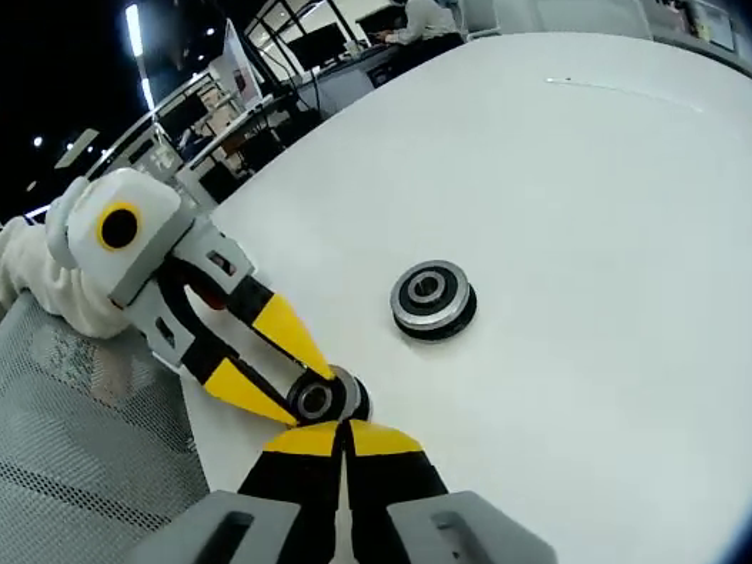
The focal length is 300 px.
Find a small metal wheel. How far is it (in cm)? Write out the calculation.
Position in the image: (431, 299)
Edges: (395, 319), (468, 283)
Span in pixels = √((468 - 395)² + (319 - 283)²) = 81 px
True span ≈ 4.0 cm
Depth = focal length · true span / span in pixels = 300 · 4.0 / 81 = 14.8 cm
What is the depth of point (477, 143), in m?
0.248
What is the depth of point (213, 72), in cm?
438.7
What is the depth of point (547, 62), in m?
0.326
